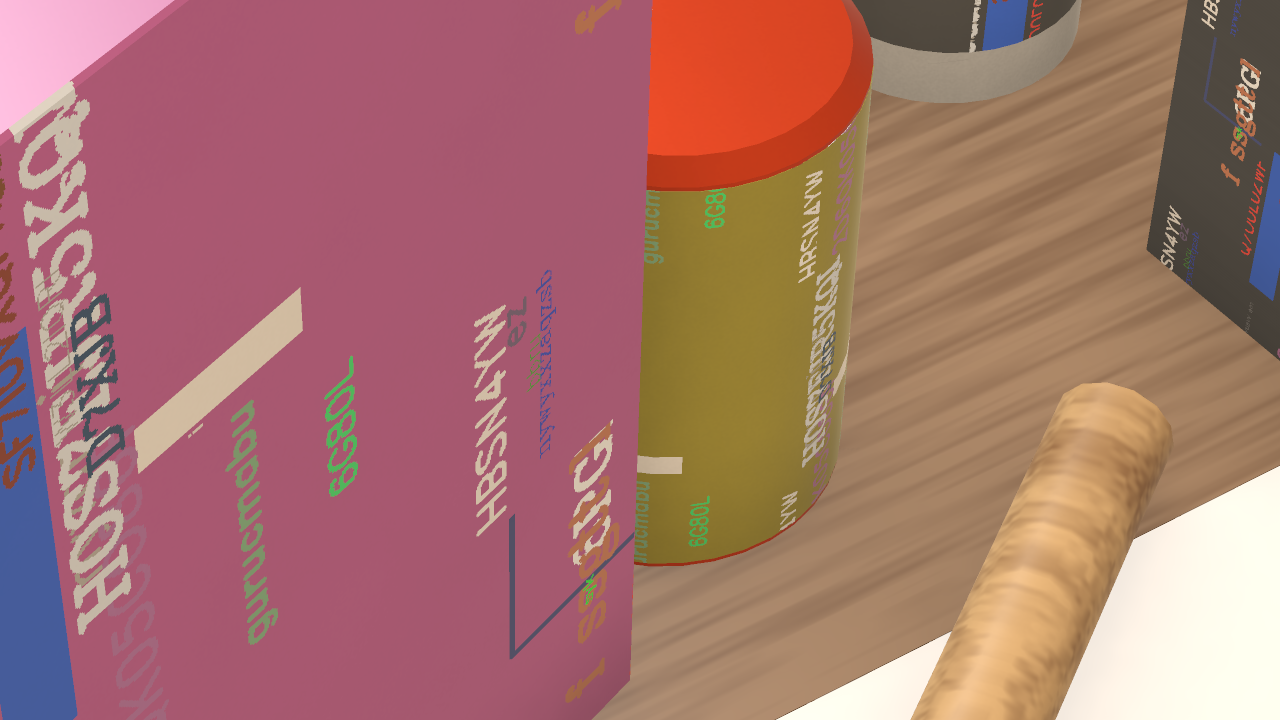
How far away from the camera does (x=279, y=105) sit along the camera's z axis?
1.702 ft

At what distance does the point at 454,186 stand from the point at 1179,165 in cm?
25.6

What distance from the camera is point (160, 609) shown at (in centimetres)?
55.5

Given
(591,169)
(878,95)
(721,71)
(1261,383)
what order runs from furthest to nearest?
(878,95) → (1261,383) → (721,71) → (591,169)

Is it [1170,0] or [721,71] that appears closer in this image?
[721,71]

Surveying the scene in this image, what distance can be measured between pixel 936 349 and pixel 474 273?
21.6cm

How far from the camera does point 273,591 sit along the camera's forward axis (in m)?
0.582

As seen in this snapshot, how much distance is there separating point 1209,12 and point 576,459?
183 millimetres

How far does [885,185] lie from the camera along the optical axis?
822 millimetres

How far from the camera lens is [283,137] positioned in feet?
1.718

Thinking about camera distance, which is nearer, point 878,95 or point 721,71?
point 721,71

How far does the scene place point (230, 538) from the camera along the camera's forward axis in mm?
563

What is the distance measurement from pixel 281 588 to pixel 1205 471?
0.249 meters

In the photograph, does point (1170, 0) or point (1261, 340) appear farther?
point (1170, 0)

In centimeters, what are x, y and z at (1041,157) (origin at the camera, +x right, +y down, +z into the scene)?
(8.9, -4.5, 82.9)

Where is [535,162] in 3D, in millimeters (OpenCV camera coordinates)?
(-16, -31, 591)

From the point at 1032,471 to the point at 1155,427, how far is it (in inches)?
1.08

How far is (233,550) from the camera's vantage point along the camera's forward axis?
0.566 meters

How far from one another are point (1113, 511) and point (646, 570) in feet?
0.304

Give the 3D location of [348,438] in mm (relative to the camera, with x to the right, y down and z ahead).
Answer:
(-45, 12, 580)

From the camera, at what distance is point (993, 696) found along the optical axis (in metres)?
0.688

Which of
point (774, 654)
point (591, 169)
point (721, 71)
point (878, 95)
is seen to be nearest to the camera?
point (591, 169)

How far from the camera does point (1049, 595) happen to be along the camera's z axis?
0.707m
